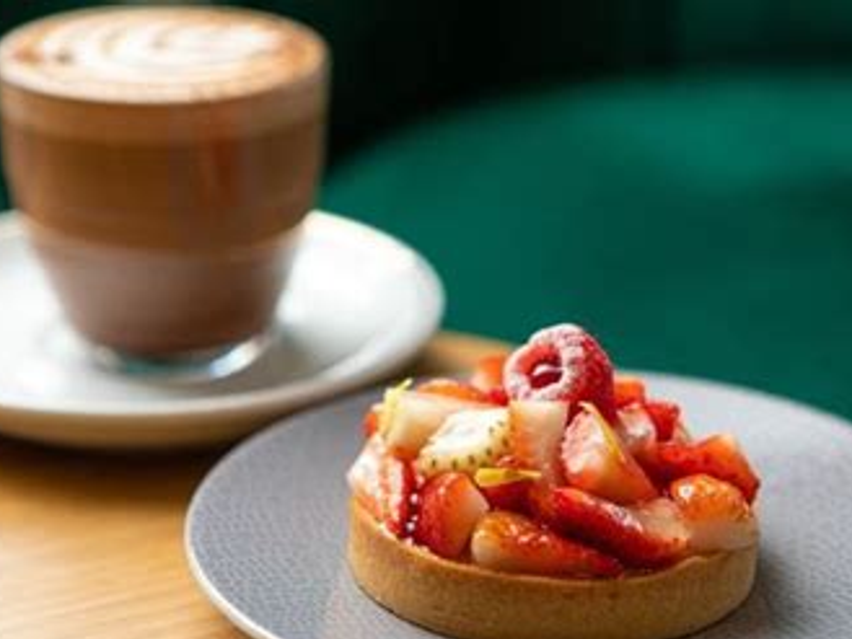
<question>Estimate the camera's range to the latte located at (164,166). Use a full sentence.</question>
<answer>The z-distance from the camera to the latte located at (164,166) is 77.4 centimeters.</answer>
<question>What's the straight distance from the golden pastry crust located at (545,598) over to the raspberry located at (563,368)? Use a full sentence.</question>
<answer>The 3D distance between the golden pastry crust located at (545,598) and the raspberry located at (563,368) comes to 5.6 centimeters.</answer>
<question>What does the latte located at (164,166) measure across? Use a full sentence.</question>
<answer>The real-world width of the latte located at (164,166) is close to 8.9 centimeters.</answer>
